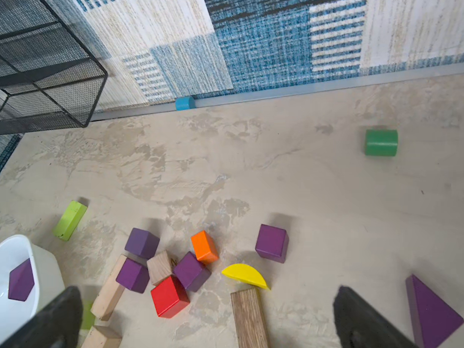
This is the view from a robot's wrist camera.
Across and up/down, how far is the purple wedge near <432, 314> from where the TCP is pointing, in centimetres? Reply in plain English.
For the TCP to aim directly at the purple wedge near <432, 314>, the required in-plane correction is 18.4 cm to the right and 11.3 cm down.
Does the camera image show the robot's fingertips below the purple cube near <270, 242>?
Yes.
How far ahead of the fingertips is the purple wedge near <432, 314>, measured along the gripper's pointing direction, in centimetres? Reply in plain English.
Projected onto the approach axis, the distance from the fingertips to the purple wedge near <432, 314> comes to 7.5 cm.
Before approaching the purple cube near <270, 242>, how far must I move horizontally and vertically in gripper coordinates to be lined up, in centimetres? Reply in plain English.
In the tool frame, pointing the fingers straight at the purple cube near <270, 242> calls for a shift of 6.8 cm to the right and 11.7 cm down.
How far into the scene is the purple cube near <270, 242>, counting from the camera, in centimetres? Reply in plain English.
The purple cube near <270, 242> is at a depth of 28.7 cm.
